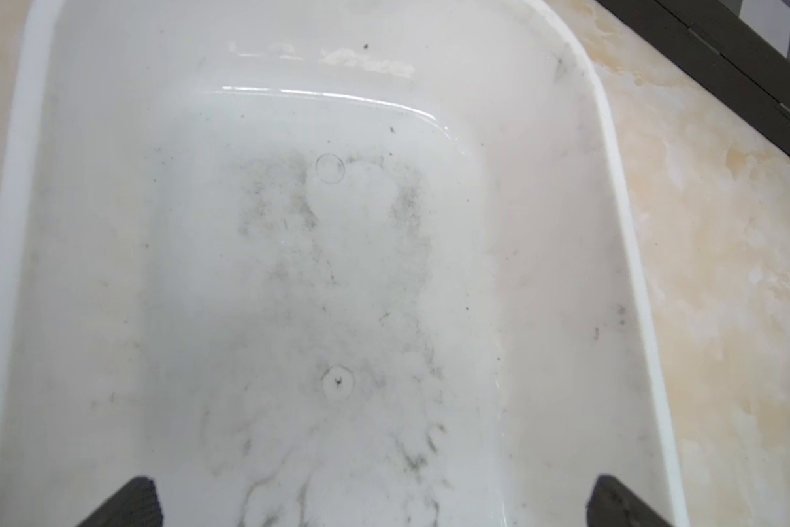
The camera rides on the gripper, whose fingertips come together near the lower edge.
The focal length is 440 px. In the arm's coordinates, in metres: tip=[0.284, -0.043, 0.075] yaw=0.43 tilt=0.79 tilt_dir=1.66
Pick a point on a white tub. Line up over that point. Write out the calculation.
White tub: pixel (26, 75)
Where the gripper would land: (319, 457)
Error right in the image ≈ -0.078 m
Error up in the image ≈ 0.083 m
Image right, in the arm's axes = (cos(yaw), sin(yaw)) = (cos(0.43), sin(0.43)) = (0.909, 0.417)
Image up, in the arm's axes = (-sin(yaw), cos(yaw)) = (-0.417, 0.909)
Move = error right × image right + error up × image up = -0.078 × (0.909, 0.417) + 0.083 × (-0.417, 0.909) = (-0.106, 0.043) m
Goal = tip + move = (0.284, -0.043) + (-0.106, 0.043) = (0.178, 0.000) m
Distance to move = √((-0.106)² + 0.043²) = 0.114 m
Lined up already (within 0.02 m)? 0.114 ≥ 0.02, so no
